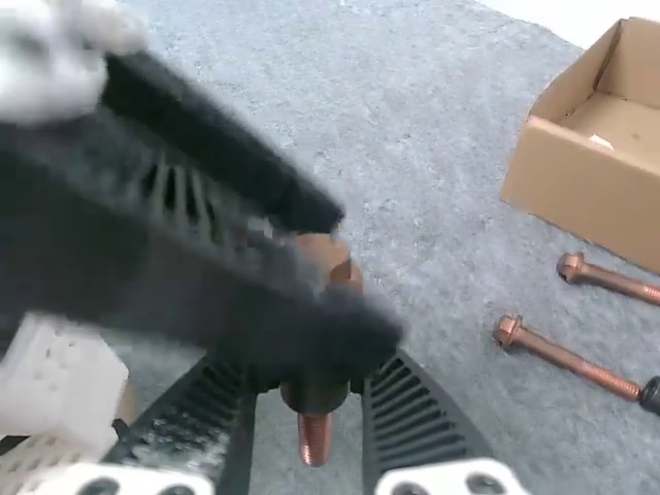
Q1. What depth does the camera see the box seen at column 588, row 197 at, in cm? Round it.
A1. That's 28cm.

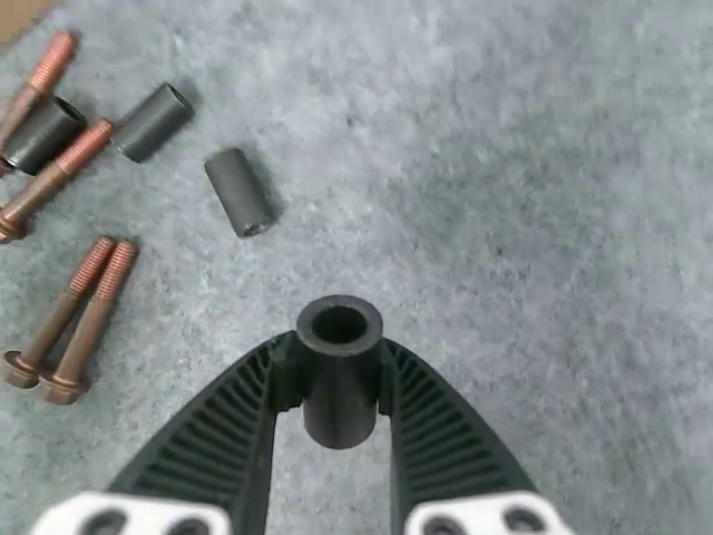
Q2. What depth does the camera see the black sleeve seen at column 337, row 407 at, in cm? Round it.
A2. That's 12cm.

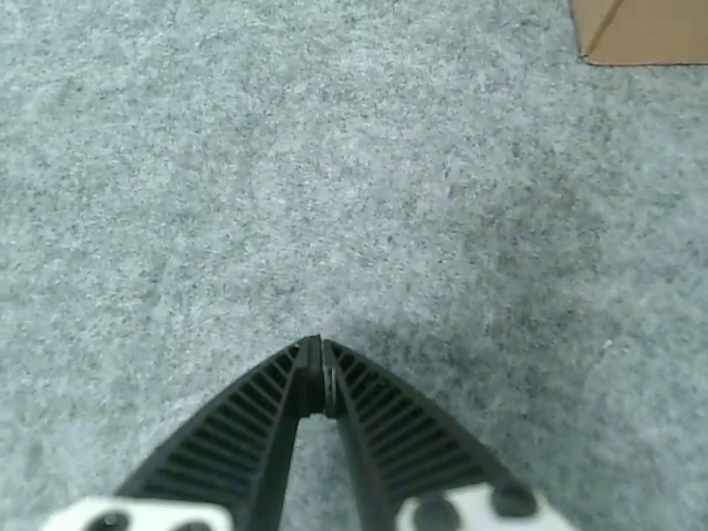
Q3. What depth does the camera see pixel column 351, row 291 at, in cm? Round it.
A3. That's 17cm.

